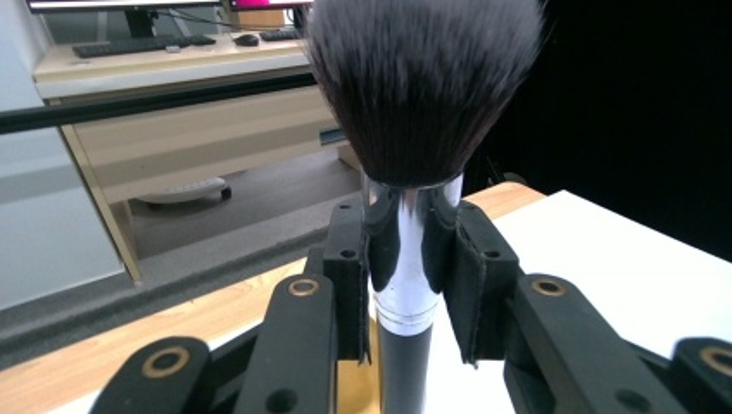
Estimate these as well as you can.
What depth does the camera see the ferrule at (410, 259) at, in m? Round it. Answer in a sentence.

From the lens, the ferrule at (410, 259) is about 0.09 metres away.

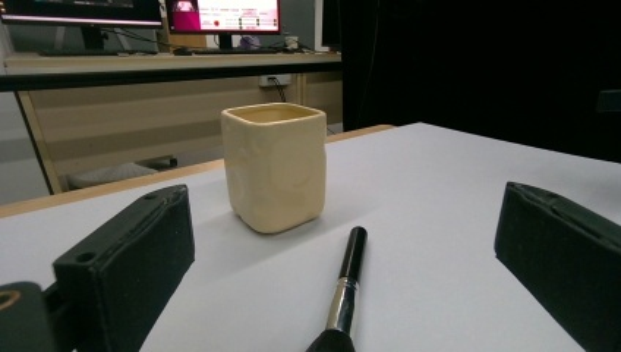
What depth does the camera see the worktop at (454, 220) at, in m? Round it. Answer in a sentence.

From the lens, the worktop at (454, 220) is about 0.34 metres away.

